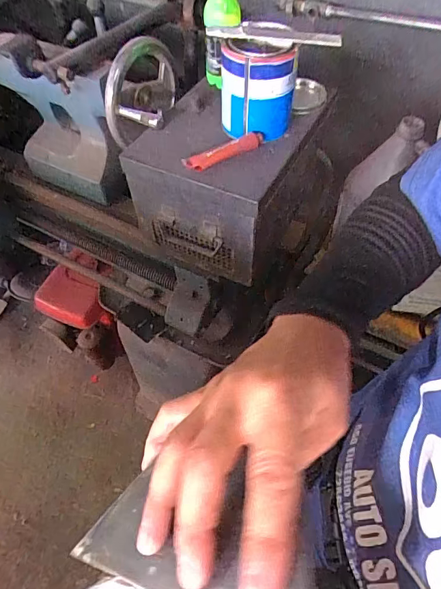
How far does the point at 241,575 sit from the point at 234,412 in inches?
2.69

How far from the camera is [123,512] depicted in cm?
23.3

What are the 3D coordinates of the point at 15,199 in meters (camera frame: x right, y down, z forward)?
(-0.463, -0.215, 0.912)

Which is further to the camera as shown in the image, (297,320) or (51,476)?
(51,476)

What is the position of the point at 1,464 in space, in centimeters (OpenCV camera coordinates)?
(-73.8, 57.2, 136.4)

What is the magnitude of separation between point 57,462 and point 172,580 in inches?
49.63

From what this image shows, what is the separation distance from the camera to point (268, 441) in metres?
0.188

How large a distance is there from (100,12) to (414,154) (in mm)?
658

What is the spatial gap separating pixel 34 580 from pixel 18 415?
20.20 inches

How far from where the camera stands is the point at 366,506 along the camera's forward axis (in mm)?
283

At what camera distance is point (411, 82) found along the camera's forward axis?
106.2 centimetres

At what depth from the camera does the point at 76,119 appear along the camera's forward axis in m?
0.779

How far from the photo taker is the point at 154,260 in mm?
881

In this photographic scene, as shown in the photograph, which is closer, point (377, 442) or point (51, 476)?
point (377, 442)

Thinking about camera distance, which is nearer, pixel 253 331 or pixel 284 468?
pixel 284 468

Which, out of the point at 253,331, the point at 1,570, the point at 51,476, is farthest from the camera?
the point at 51,476

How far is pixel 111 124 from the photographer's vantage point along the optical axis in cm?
67.5

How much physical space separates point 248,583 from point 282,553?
0.060 feet

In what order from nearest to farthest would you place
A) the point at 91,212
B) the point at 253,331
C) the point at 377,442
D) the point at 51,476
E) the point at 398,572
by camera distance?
the point at 398,572, the point at 377,442, the point at 91,212, the point at 253,331, the point at 51,476

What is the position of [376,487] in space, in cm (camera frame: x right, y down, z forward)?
(10.8, 13.4, 28.1)

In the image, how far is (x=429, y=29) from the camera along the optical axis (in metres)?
0.970

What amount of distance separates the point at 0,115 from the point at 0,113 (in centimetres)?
1.1

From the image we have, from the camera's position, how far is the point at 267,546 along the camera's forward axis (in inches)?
6.53
